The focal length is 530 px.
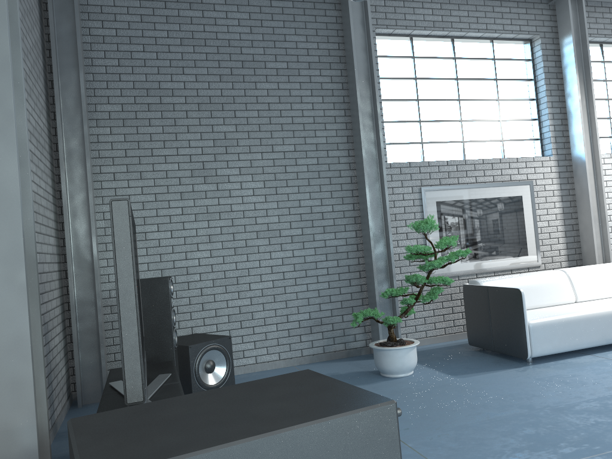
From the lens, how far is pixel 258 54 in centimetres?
539

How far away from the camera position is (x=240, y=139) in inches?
208

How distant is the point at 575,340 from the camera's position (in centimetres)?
465

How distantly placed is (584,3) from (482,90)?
1.55 meters

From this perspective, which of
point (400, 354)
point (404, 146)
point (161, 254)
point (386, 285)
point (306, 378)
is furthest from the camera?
point (404, 146)

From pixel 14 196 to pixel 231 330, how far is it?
3.49 m

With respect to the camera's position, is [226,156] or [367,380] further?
[226,156]

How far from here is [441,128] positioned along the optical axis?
620cm

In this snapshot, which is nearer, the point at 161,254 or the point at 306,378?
the point at 306,378

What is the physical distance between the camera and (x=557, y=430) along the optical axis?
3.04m

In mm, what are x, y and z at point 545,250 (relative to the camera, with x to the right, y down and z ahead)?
(2841, 252, 6290)

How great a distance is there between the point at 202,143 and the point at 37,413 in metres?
3.51

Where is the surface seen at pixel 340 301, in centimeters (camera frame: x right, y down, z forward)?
(36, 75, 550)

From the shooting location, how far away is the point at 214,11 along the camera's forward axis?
17.3 feet

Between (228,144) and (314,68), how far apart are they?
1.25m

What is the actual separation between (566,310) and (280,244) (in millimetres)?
2767

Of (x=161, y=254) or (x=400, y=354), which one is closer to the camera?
(x=400, y=354)

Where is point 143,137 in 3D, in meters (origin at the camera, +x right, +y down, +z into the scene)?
(-1.54, -0.87, 5.02)

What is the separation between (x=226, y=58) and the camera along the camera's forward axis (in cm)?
530

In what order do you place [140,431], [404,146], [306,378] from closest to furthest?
1. [140,431]
2. [306,378]
3. [404,146]

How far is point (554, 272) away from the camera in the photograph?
5.46 meters

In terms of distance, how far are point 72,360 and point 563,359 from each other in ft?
14.2

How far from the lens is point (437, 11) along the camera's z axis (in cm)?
605
